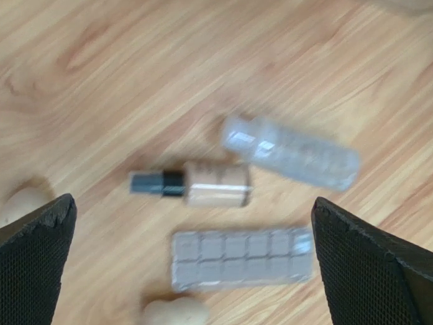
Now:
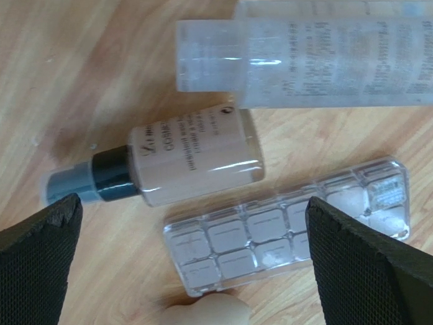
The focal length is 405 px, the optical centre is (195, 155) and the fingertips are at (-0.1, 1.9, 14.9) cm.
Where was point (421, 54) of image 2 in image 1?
[328, 159]
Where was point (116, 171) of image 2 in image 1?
[178, 179]
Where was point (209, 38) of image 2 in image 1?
[242, 127]
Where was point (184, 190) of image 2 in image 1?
[210, 200]
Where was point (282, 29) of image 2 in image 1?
[276, 131]
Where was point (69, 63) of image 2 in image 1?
[162, 122]
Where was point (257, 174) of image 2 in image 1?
[245, 201]
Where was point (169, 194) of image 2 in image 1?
[201, 199]
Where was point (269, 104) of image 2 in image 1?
[262, 162]
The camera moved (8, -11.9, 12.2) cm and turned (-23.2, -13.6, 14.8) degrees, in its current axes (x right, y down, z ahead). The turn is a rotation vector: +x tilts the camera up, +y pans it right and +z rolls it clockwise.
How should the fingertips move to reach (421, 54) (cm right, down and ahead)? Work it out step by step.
Same point in image 1: (328, 159)
Lens distortion: small
Corrected for the turn = (328, 159) rotated by (23.2, 13.6, -14.8) degrees = (440, -83)
Disparity in y = -83 - 54 = -137 px
Pixels from centre = -83 - 155 = -238 px
Depth = (focal length * move down - pixels from centre * move ahead) / disparity = (405 * (-11.9) - (-238) * 12.2) / (-137) = (-4819.5 - (-2903.6)) / (-137) = -1915.9 / (-137) = 14.0 cm
Right of the camera = (x - centre x) * depth / focal length = (421 - 195) * 14.0 / 405 = 7.8 cm
Down from the camera = (y - centre y) * depth / focal length = (54 - 155) * 14.0 / 405 = -3.5 cm
Offset = (right, down, depth) - fingertips = (7.8, -3.5, 14.0) - (-0.1, 1.9, 14.9) = (7.9, -5.4, -0.9) cm
Would the fingertips close on that exact spot? no
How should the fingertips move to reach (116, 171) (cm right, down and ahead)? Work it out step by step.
Same point in image 1: (178, 179)
Lens distortion: small
Corrected for the turn = (178, 179) rotated by (23.2, 13.6, -14.8) degrees = (262, 0)
Disparity in y = 0 - 171 = -171 px
Pixels from centre = 0 - 155 = -155 px
Depth = (focal length * move down - pixels from centre * move ahead) / disparity = (405 * (-11.9) - (-155) * 12.2) / (-171) = (-4819.5 - (-1891)) / (-171) = -2928.5 / (-171) = 17.1 cm
Right of the camera = (x - centre x) * depth / focal length = (116 - 195) * 17.1 / 405 = -3.3 cm
Down from the camera = (y - centre y) * depth / focal length = (171 - 155) * 17.1 / 405 = 0.7 cm
Offset = (right, down, depth) - fingertips = (-3.3, 0.7, 17.1) - (-0.1, 1.9, 14.9) = (-3.2, -1.2, 2.2) cm
Would the fingertips close on that exact spot? no
